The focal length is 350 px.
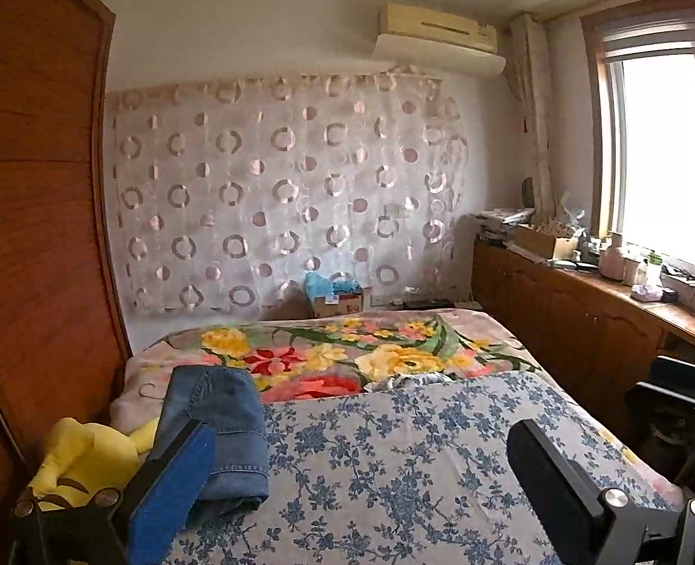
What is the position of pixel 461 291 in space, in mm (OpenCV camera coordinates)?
(786, 50, 2332)

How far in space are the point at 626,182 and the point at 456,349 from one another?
1466 mm

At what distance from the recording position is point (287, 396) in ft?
3.13

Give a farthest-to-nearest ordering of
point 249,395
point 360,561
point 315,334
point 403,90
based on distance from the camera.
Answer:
point 403,90, point 315,334, point 249,395, point 360,561

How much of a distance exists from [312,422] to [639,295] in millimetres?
1474

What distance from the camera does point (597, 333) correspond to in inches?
51.06

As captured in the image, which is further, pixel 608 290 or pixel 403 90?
pixel 403 90

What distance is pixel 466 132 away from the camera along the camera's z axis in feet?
6.80

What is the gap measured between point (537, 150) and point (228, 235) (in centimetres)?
195.3

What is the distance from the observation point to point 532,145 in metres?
1.92

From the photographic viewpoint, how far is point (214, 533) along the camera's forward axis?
294 mm

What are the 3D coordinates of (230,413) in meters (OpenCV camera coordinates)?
(-0.163, 0.175, 0.435)

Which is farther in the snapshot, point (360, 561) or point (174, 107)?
point (174, 107)

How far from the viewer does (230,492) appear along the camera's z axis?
318 mm

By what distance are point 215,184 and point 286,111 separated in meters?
0.58

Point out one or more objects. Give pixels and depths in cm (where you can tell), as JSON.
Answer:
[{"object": "yellow plush toy", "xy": [86, 462], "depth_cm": 42.5}, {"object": "pants", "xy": [220, 434]}, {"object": "colourful flower blanket", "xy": [347, 349], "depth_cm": 124.6}, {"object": "blue floral sheet", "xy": [398, 502], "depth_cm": 34.4}]

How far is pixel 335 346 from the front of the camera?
4.159 feet

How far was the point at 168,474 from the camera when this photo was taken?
8.1cm
